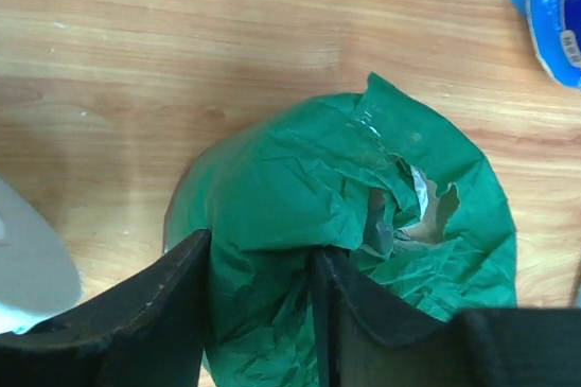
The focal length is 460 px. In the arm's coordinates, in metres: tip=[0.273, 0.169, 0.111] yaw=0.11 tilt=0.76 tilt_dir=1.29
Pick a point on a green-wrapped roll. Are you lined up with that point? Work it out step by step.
Green-wrapped roll: at (427, 179)
Spot straight below the gripper: (260, 242)
Gap right in the image ≈ 0.054 m
Gap up in the image ≈ 0.019 m
Image right, in the arm's axes = (cos(yaw), sin(yaw)) = (cos(0.11), sin(0.11)) = (0.994, 0.110)
Image up, in the arm's axes = (-sin(yaw), cos(yaw)) = (-0.110, 0.994)
Move = gap right × image right + gap up × image up = 0.054 × (0.994, 0.110) + 0.019 × (-0.110, 0.994) = (0.052, 0.025) m
Target = tip + move = (0.273, 0.169) + (0.052, 0.025) = (0.325, 0.194) m
Distance to move = √(0.052² + 0.025²) = 0.058 m
Lined up (within 0.02 m)? 0.058 ≥ 0.02, so no
